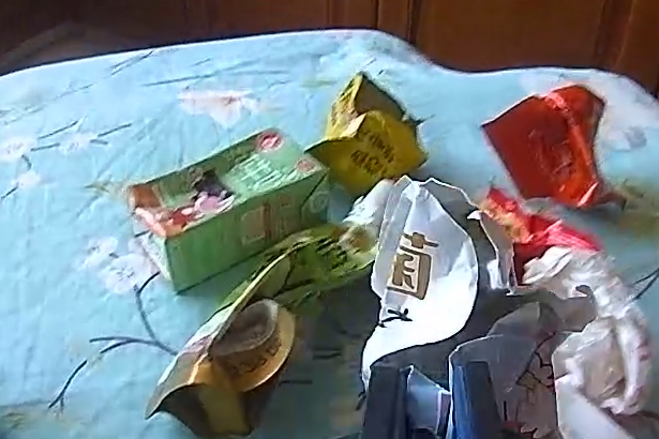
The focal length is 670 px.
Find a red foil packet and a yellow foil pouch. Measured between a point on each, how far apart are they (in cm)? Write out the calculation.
Red foil packet: pixel (553, 149), depth ≈ 34.1 cm
Yellow foil pouch: pixel (368, 144), depth ≈ 31.3 cm
Offset in the image plane ≈ 9.3 cm
Depth offset = 34.1 - 31.3 = 2.8 cm
Distance = √(offset in the image plane² + depth offset²) = √(9.3² + 2.8²) = 9.7 cm
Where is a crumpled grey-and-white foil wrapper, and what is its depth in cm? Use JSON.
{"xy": [432, 299], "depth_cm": 14.6}
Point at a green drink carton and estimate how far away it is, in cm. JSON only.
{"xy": [231, 224], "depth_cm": 28.7}
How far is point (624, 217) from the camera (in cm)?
34.5
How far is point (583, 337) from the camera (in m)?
0.22
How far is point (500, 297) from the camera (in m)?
0.14
